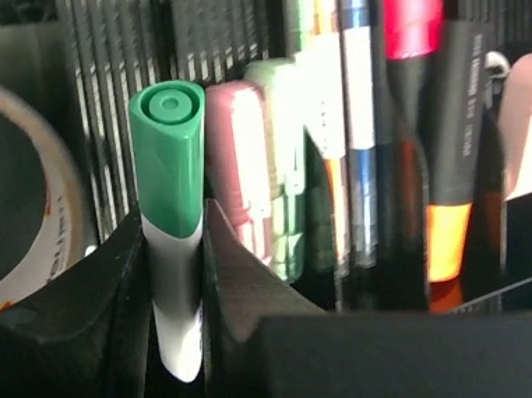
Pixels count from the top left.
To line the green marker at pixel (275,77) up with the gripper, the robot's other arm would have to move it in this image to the left.
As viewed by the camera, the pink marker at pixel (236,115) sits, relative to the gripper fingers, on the right.
